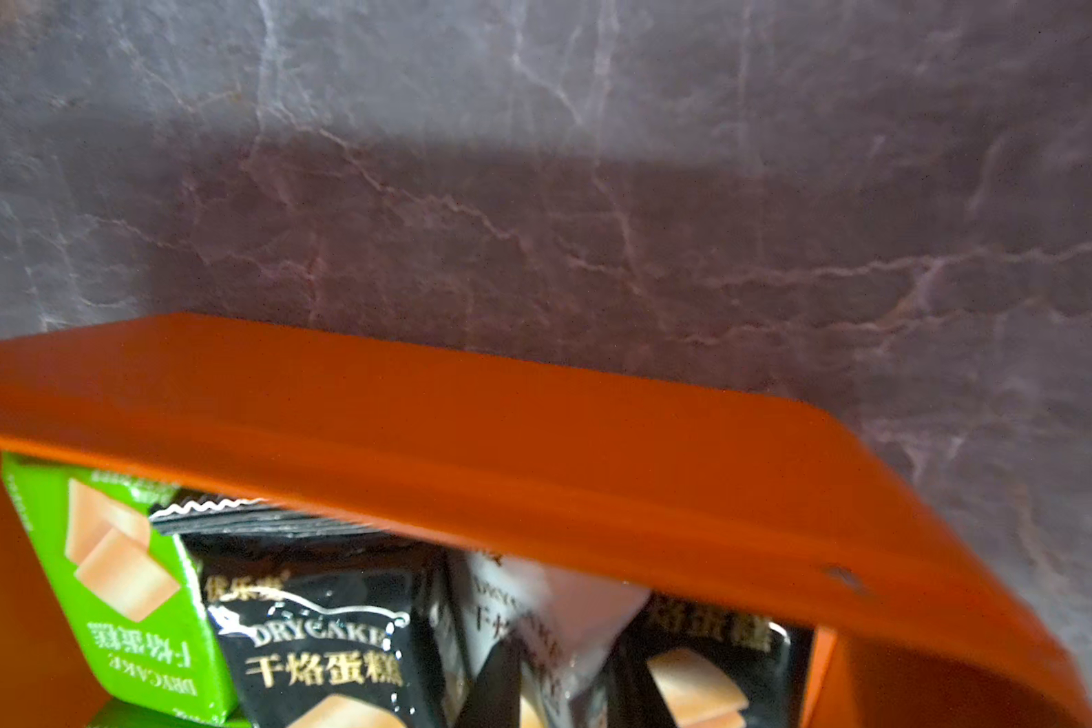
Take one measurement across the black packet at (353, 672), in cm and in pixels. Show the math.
Actual span ≈ 4.7 cm
Opposite edges: (231, 672), (463, 672)
Span in the image = 463 − 231 = 232 px
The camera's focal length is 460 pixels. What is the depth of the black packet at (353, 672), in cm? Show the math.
Depth = focal length × actual span / span in the image = 460 × 4.7 / 232 = 9.3 cm
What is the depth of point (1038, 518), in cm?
9.2
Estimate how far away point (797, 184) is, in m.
0.08
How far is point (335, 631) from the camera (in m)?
0.09
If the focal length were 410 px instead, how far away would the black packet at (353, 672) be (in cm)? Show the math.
Depth = focal length × actual span / span in the image = 410 × 4.7 / 232 = 8.3 cm
